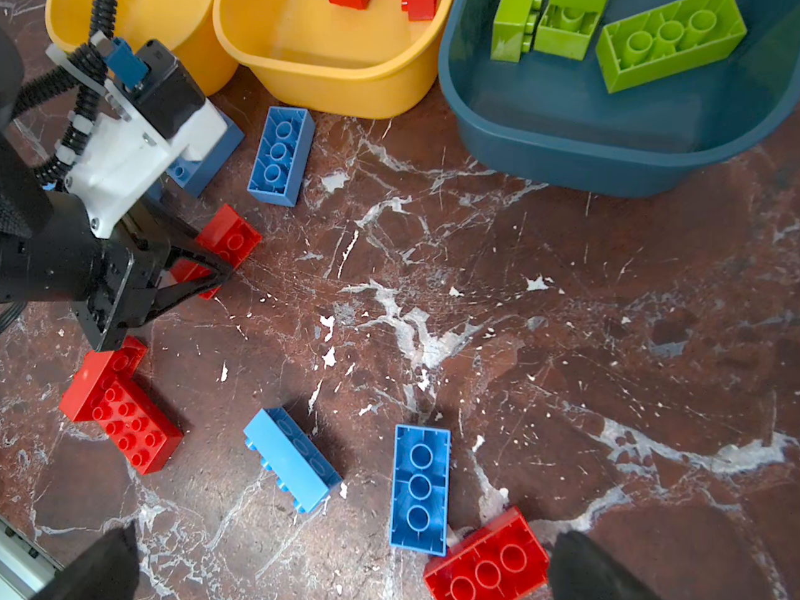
**Compared with the jaws, is the blue brick at (305,472) on the left or the right? Format: JSON**
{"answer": "left"}

**What would it take, sideways and vertically, for the arm to point at the blue lego at (285,147)? [centimeters] Format: JSON Use signs: + is right and up.**
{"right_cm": -3.5, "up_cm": 4.7}

**Is the green lego at (687,33) higher or lower than the gripper's aim point in the wrist camera, and by what distance? [centimeters] Format: JSON Count up as positive.**
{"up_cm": 11.1}

**What's the move from fingertips to the red lego at (496,566), per gripper axis? [centimeters] Format: JSON Use signs: + is right and up and forward.**
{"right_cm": 8.7, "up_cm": -13.0, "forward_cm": 8.1}

**Which way is the green lego at (687,33) from the fingertips, left or right, and how far? [centimeters] Format: JSON Use signs: + is right.**
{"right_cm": 20.6}

**Suppose you drive the end effector forward by 50 centimeters. Would you still come up short of the green lego at (687,33)? Format: JSON**
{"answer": false}

**From the camera, how far is the blue brick at (305,472)? [centimeters] Format: JSON**
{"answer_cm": 25.4}

